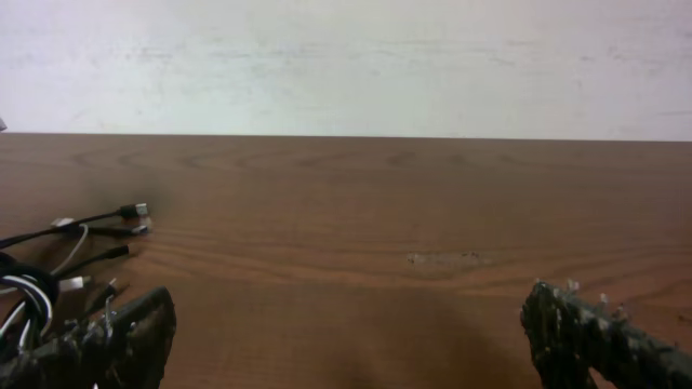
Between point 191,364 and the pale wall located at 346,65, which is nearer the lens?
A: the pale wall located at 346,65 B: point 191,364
B
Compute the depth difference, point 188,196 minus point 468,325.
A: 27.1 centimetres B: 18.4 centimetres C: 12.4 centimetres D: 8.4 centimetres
B
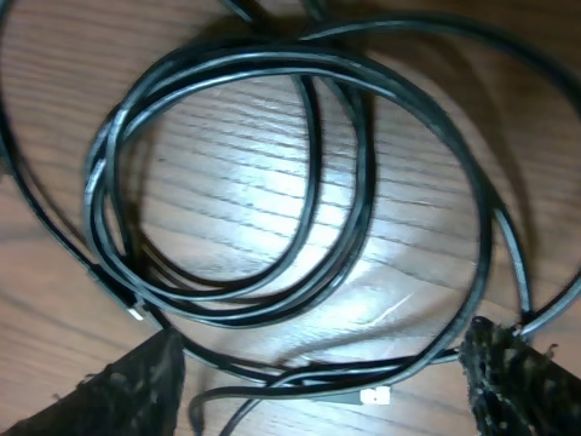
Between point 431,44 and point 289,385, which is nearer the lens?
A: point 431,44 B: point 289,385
A
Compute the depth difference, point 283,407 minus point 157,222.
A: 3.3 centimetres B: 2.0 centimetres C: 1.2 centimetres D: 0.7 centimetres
A
